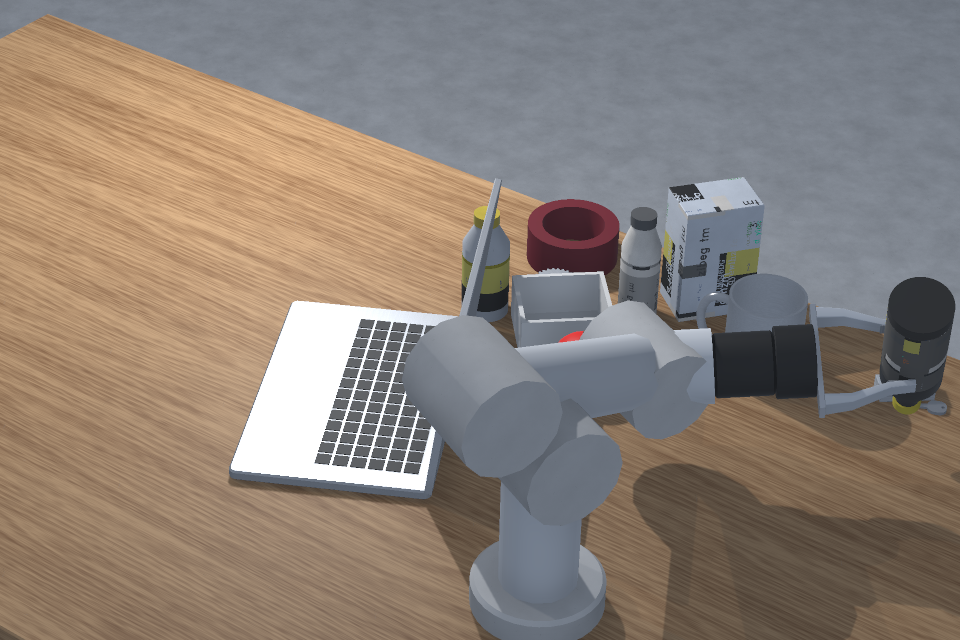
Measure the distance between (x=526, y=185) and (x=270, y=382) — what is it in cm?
175.9

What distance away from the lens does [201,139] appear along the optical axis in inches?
107.85

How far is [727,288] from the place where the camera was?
7.915ft

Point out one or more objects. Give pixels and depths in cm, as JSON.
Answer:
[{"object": "bottle", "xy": [494, 267], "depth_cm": 237.2}, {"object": "box", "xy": [709, 243], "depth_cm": 236.7}]

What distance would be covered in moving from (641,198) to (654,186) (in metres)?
0.052

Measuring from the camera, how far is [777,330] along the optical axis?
2.123 metres

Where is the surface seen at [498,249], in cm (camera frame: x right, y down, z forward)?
(2.1, -8.0, 236.3)

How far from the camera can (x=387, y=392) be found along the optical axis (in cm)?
228.4

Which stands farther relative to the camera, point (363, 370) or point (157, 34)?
point (157, 34)

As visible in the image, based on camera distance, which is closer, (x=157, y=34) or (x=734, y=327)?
(x=734, y=327)

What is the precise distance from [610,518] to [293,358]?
42.6 centimetres

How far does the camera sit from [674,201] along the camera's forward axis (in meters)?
2.372

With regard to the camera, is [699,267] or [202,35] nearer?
[699,267]

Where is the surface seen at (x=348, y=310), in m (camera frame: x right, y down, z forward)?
(-0.153, -0.011, 2.409)

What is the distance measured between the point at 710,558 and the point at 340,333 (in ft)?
1.744

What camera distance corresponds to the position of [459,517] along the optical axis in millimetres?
2135

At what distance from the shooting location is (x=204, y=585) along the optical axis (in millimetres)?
2046

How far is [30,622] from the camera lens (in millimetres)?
1999
